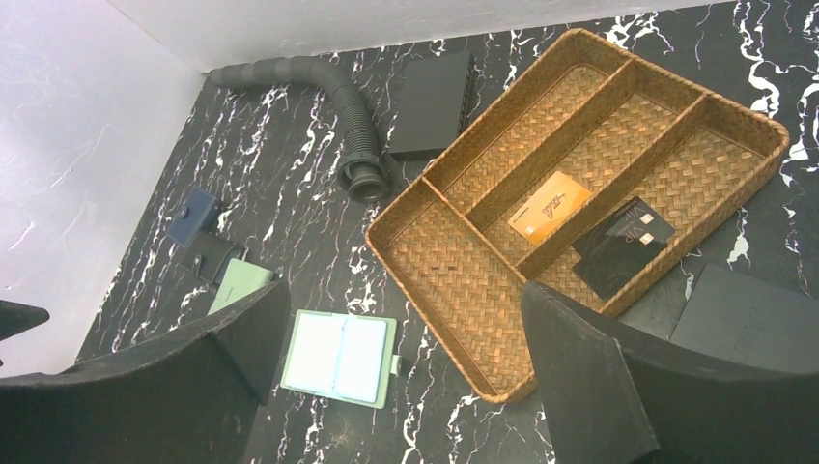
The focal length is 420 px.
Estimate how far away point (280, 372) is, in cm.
56.3
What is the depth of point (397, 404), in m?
0.479
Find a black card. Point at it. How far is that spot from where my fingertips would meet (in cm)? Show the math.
Where the fingertips would meet: pixel (404, 290), depth ≈ 14.9 cm
Black card: pixel (626, 242), depth ≈ 42.9 cm
Forward = object depth - fingertip depth = 42.9 - 14.9 = 28.0 cm
Right of the fingertips ≈ 22.4 cm
Down from the fingertips ≈ -1.3 cm
Total distance = √(forward² + right² + down²) = √(28.0² + 22.4² + (-1.3)²) = 35.9 cm
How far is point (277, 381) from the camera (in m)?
0.561
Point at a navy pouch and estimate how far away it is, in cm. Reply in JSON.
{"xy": [194, 215], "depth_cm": 73.9}
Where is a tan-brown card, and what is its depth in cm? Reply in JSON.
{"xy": [548, 206], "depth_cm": 48.0}
